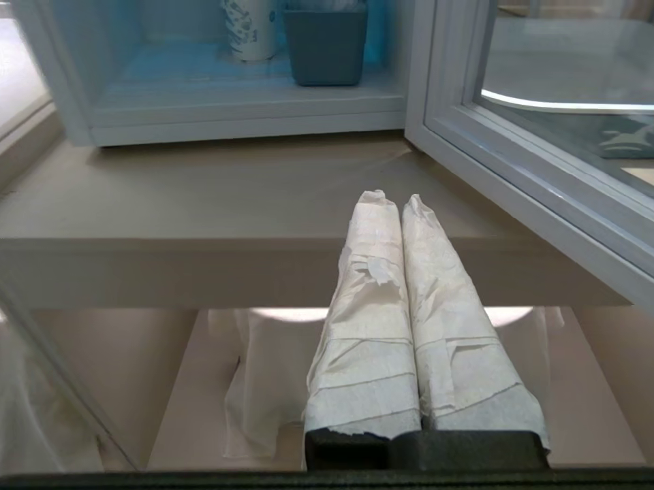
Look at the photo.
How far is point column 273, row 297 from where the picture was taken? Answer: 433 millimetres
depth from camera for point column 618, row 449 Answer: 703 millimetres
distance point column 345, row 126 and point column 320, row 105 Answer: 35 millimetres
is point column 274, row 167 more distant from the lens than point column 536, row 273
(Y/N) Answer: Y
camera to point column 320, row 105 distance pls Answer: 466 millimetres
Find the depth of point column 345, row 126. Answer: 481 millimetres
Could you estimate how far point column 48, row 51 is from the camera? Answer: 412 millimetres
